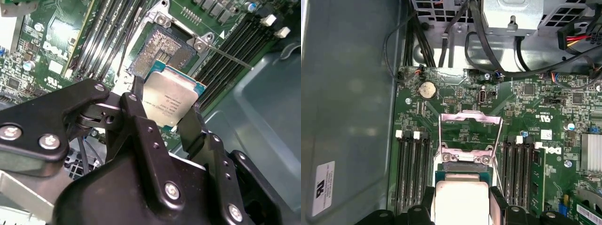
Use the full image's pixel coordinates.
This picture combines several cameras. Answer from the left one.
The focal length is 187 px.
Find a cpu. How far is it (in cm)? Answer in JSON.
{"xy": [171, 98], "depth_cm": 14.4}
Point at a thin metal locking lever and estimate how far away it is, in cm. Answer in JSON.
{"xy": [230, 59], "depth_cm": 19.8}
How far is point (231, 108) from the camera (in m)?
0.211
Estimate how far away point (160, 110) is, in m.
0.150
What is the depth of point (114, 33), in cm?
18.4
